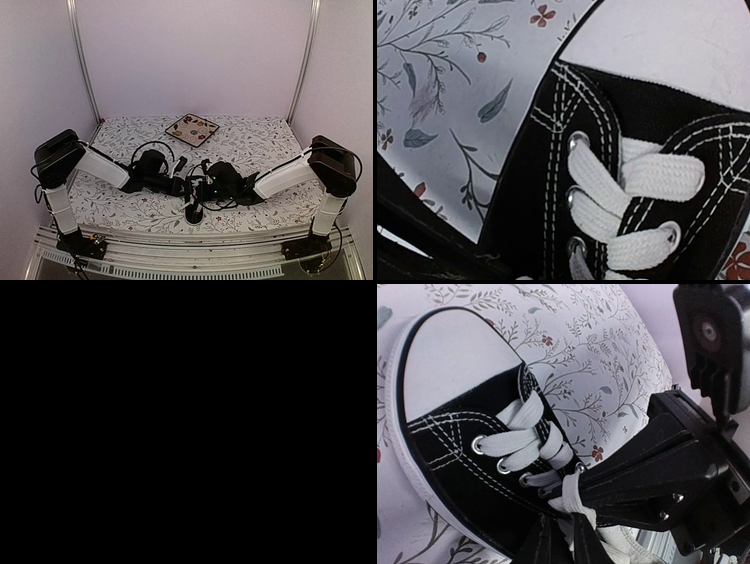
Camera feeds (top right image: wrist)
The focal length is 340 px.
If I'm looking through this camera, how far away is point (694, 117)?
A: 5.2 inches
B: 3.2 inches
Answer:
B
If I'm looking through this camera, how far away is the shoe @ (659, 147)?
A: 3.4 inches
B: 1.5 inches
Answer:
A
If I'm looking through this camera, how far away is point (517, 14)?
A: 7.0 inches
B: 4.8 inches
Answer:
A
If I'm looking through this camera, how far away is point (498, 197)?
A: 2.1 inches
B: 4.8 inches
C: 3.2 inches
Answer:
B
